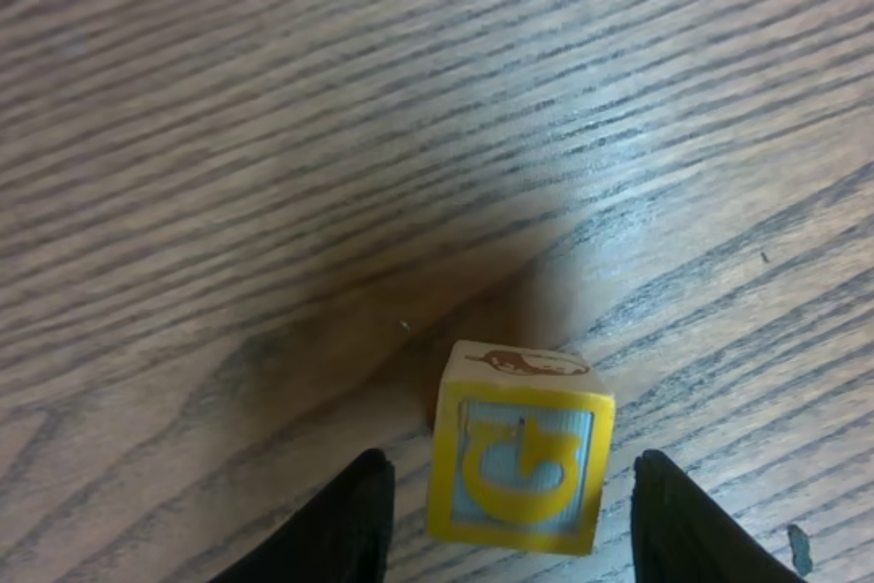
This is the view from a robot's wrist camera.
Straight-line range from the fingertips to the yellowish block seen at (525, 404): 1.8 centimeters.
